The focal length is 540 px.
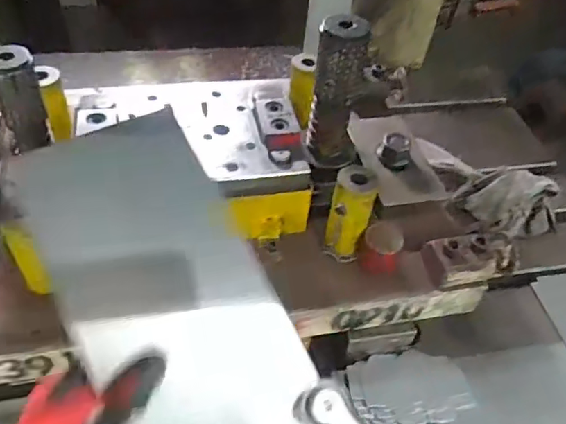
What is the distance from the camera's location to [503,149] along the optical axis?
1.004 metres

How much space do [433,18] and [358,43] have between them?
584mm

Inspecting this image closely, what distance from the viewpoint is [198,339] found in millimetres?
333

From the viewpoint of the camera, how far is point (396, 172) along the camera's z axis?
0.641 meters

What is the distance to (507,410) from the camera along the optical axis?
605 mm

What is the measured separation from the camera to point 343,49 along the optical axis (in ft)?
1.655

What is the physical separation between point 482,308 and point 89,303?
536mm

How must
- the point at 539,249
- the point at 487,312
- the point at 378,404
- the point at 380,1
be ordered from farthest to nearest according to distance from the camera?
the point at 380,1
the point at 539,249
the point at 487,312
the point at 378,404

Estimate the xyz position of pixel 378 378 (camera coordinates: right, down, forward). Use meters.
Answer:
(0.102, 0.178, 0.575)

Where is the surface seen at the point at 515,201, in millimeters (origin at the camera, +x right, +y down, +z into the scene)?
(321, -15, 746)

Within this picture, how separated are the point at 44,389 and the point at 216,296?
0.112m

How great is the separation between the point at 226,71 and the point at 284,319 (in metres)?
1.121

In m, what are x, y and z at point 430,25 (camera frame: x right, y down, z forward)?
(0.281, -0.357, 1.030)

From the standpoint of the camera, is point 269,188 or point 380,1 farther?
point 380,1

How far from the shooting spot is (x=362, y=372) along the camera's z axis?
57.5 cm

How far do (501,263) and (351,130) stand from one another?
0.241 metres

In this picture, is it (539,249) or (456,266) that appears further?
(539,249)

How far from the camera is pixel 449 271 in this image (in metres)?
0.530

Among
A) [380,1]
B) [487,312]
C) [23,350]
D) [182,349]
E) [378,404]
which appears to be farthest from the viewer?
[380,1]

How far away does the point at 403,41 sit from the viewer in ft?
3.437

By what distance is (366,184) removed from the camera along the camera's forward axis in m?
0.515

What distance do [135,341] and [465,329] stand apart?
49.6 cm

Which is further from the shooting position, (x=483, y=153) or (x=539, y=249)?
(x=483, y=153)
